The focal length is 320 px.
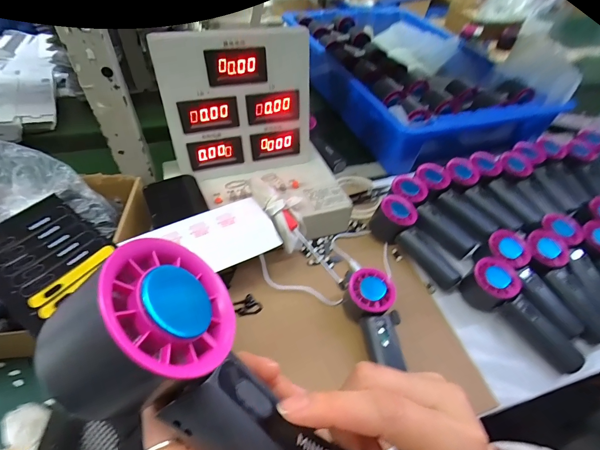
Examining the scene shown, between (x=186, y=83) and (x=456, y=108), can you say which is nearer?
(x=186, y=83)

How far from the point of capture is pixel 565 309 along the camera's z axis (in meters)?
0.408

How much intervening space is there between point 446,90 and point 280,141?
410 millimetres

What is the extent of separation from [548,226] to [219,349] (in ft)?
1.758

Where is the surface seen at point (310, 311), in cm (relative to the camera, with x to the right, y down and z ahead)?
(1.4, 11.5, 42.4)

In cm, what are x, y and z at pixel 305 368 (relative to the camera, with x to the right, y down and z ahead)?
(0.6, 17.4, 38.5)

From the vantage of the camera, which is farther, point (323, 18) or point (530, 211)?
point (323, 18)

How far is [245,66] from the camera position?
1.398ft

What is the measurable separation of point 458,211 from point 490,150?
0.210 meters

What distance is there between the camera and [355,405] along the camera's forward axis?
0.430ft

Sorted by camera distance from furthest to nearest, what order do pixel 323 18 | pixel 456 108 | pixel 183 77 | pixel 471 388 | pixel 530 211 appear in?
pixel 323 18 > pixel 456 108 > pixel 530 211 > pixel 471 388 > pixel 183 77

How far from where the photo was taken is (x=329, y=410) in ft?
0.430

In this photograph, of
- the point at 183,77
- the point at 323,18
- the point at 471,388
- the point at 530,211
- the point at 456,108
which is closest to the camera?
the point at 183,77

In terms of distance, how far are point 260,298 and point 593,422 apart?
729mm

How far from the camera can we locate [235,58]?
417 millimetres

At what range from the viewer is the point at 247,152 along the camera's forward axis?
48.3 centimetres

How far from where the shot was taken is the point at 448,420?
13.4 cm

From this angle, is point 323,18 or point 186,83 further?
point 323,18

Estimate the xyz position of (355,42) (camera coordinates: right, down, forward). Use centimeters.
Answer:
(13.9, -45.2, 81.4)

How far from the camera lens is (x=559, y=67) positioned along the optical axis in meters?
0.655

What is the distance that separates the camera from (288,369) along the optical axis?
383mm

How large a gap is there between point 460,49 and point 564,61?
0.223 metres

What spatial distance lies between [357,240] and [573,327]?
30.4 centimetres
